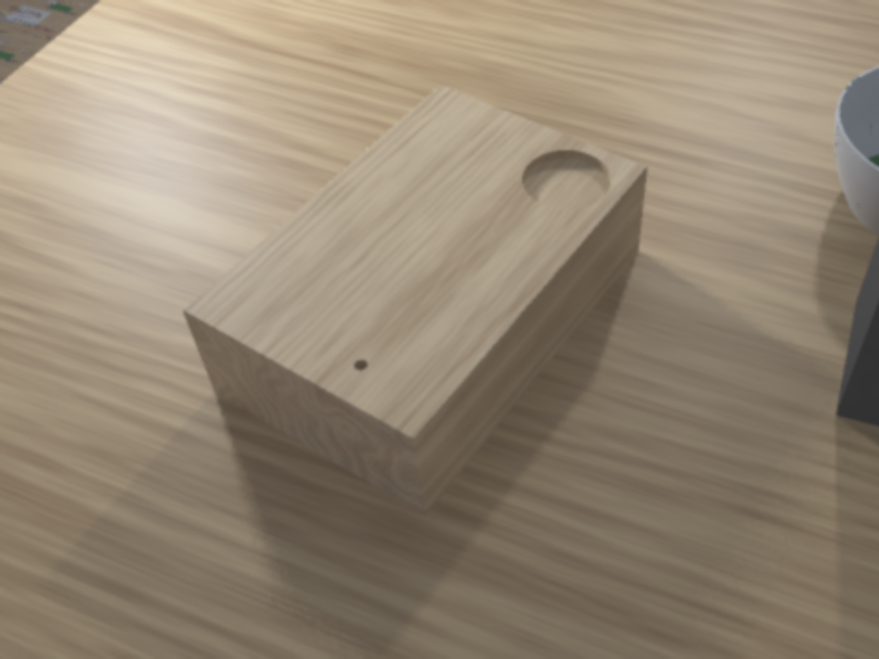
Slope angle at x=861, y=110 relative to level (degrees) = 75
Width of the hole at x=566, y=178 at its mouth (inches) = 2
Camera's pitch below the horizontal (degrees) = 49
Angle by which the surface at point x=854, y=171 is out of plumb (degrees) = 11
